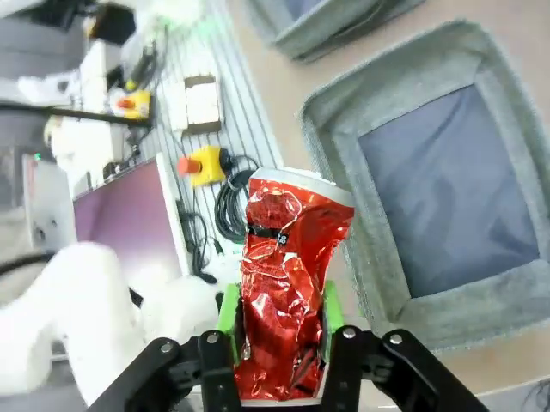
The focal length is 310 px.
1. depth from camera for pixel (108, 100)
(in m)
0.830 m from the camera.
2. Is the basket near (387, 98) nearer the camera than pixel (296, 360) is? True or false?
False
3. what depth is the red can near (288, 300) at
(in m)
The depth is 0.127 m.
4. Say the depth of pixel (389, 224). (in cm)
Close to 34.4 cm.
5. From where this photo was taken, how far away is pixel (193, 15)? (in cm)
Approximately 71.6 cm.
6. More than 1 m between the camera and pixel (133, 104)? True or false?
False
